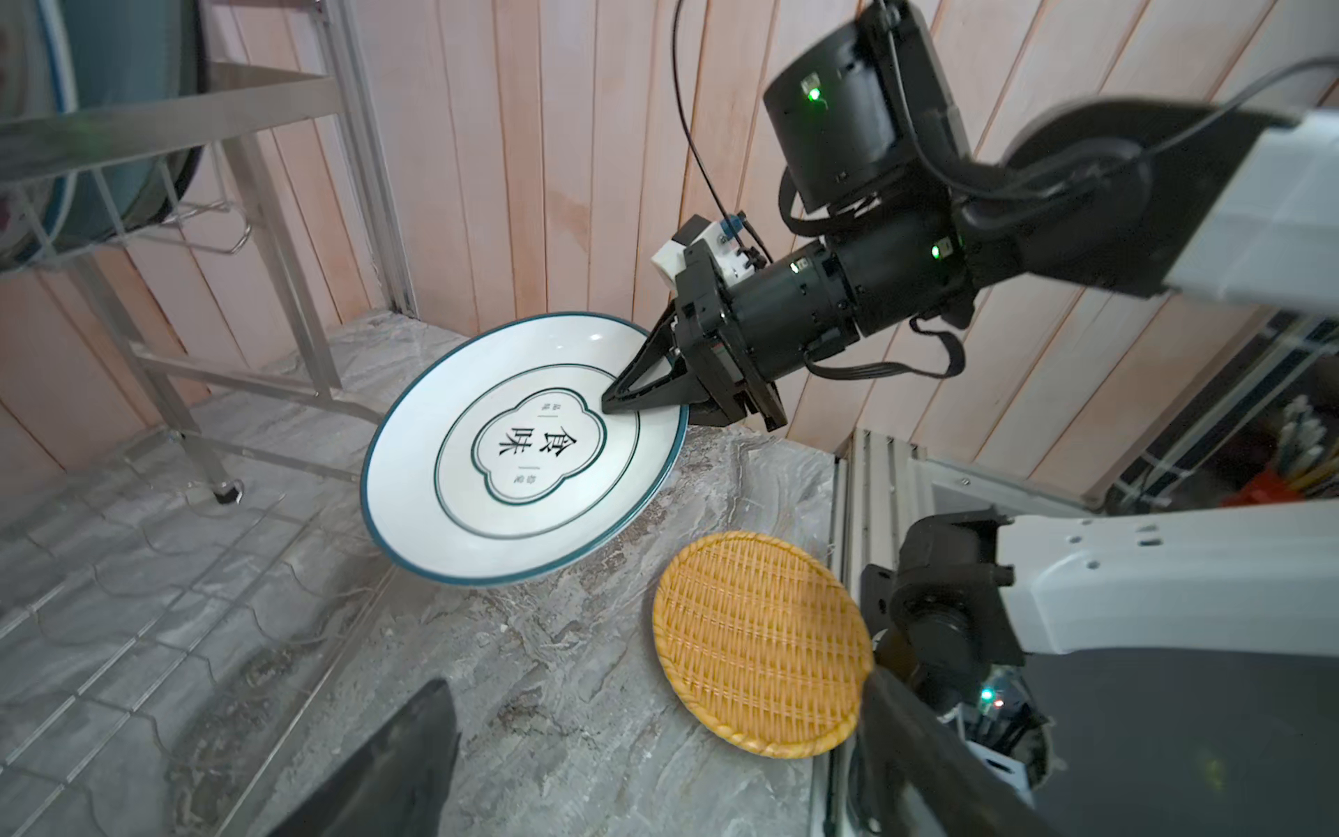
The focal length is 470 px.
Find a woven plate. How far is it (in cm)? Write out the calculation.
Location: (764, 652)
Opposite edges: (733, 742), (787, 543)
Span in pixels = sqrt((787 - 733)^2 + (742 - 543)^2) = 206 px
Physical span ≈ 17.1 cm
Depth = focal length * physical span / span in pixels = 470 * 17.1 / 206 = 39.0 cm
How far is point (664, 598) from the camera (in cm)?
38.9
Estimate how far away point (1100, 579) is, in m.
0.25
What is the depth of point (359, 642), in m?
0.36
